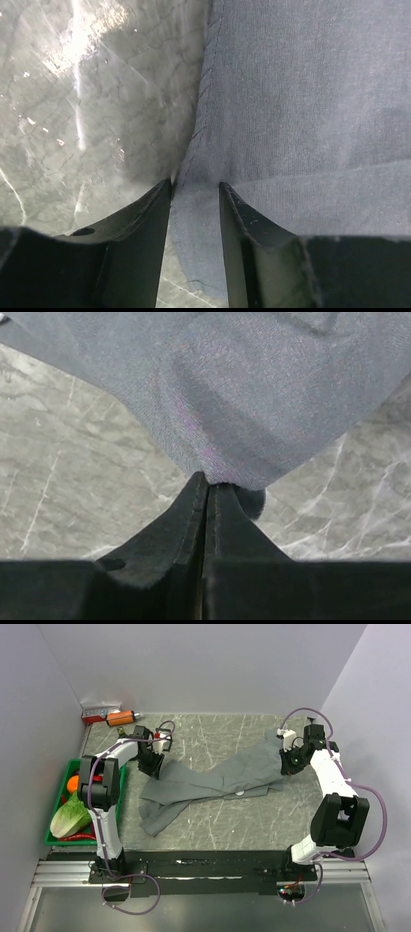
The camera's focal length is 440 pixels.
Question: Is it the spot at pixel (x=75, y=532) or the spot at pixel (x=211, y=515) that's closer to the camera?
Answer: The spot at pixel (x=211, y=515)

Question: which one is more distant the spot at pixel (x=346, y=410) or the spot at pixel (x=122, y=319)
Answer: The spot at pixel (x=122, y=319)

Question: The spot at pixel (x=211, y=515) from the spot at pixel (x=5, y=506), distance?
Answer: 25.6 centimeters

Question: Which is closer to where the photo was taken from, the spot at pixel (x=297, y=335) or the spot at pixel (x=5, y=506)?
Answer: The spot at pixel (x=297, y=335)

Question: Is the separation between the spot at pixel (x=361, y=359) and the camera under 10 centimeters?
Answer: No

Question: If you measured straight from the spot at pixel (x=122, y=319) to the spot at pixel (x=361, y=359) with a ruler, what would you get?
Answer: 12.8 centimeters

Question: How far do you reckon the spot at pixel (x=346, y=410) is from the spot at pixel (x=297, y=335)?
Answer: 3.9 centimeters

